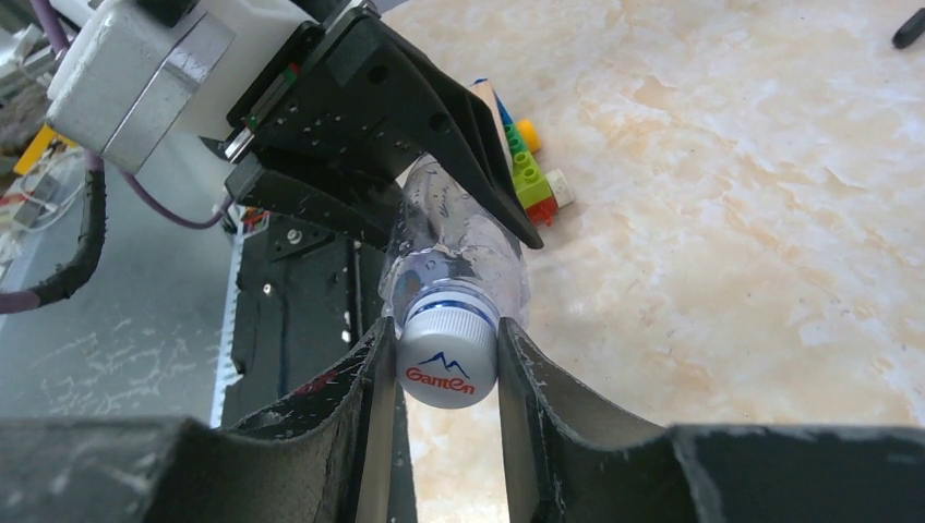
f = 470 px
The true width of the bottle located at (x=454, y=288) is 55 millimetres.
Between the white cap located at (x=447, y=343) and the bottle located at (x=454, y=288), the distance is 23 millimetres.
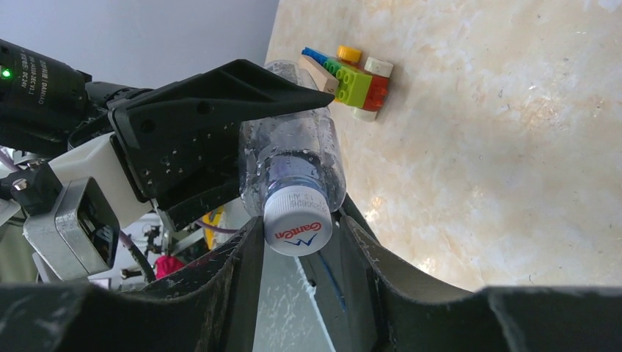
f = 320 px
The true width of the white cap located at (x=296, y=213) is 29 millimetres.
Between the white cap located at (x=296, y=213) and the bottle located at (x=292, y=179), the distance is 21 millimetres.
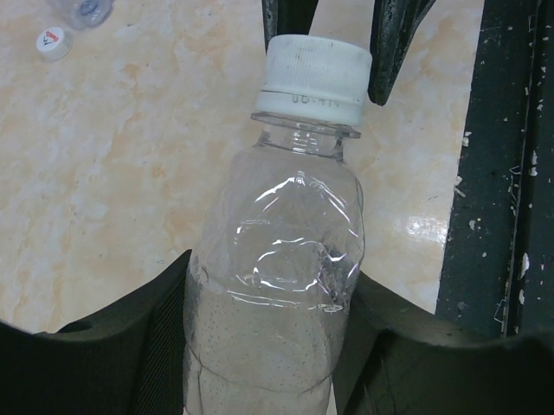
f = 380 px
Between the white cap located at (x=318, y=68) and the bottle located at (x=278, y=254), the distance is 47 millimetres.
